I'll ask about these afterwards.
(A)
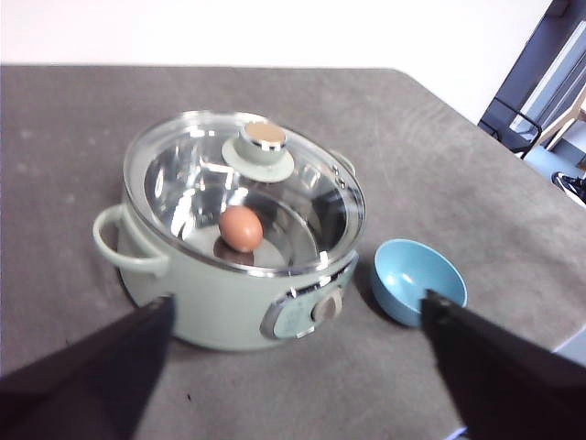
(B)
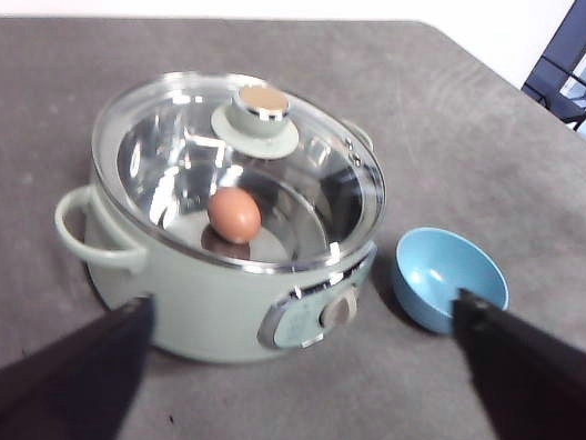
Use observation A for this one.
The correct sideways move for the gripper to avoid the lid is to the right.
